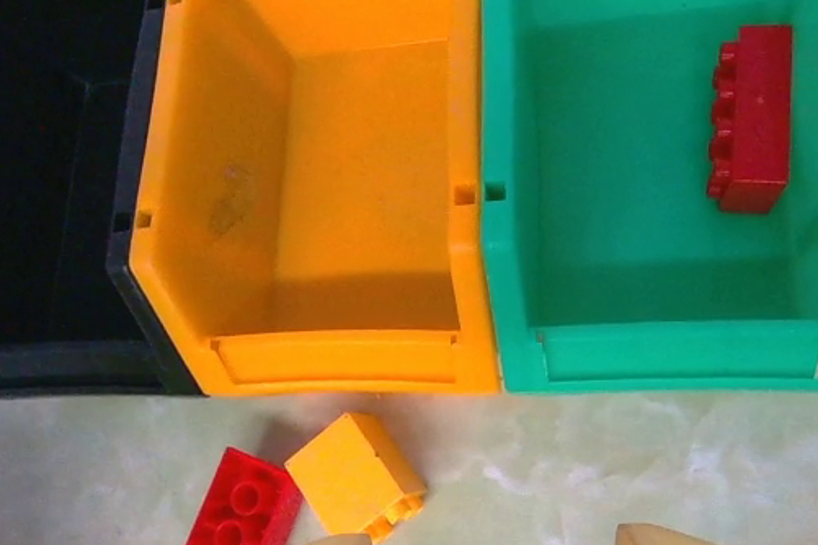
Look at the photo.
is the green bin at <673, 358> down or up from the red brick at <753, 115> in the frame Down.
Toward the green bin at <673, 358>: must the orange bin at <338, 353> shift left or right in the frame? Right.
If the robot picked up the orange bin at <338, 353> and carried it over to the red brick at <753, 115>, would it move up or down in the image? Up.
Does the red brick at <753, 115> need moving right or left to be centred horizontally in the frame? Left.
